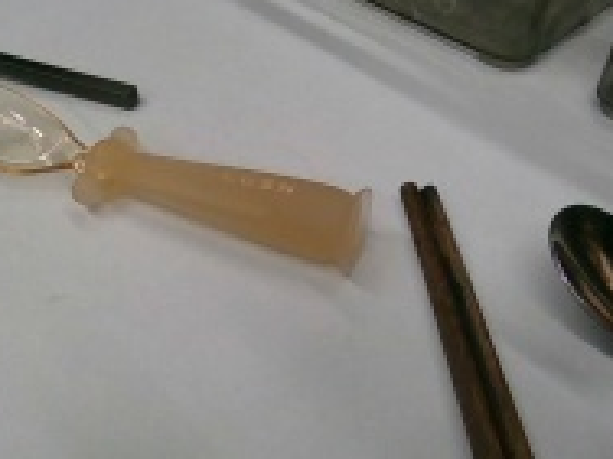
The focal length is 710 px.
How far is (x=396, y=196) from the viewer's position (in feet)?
0.631

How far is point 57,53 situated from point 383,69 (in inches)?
4.48

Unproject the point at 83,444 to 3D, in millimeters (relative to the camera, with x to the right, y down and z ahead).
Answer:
(-47, 45, 143)

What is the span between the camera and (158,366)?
0.513 ft

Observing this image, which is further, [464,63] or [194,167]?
[464,63]

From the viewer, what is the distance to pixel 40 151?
0.207m

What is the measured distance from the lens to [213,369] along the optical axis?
6.12 inches

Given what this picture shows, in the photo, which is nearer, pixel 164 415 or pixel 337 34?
pixel 164 415

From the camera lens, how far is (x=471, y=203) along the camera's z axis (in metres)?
0.190

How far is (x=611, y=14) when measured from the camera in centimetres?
24.9

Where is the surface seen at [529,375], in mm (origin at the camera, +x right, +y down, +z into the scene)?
(47, 31, 154)

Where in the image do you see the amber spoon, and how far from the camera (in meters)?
(210,190), 0.182 meters

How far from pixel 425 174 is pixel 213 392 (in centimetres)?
8.6

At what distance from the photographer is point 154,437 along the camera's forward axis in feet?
0.473

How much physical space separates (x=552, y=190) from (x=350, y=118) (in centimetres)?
6.0

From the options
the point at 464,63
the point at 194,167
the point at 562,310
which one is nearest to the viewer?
the point at 562,310

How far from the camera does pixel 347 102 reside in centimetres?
22.1

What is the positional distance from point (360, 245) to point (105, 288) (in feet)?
0.210
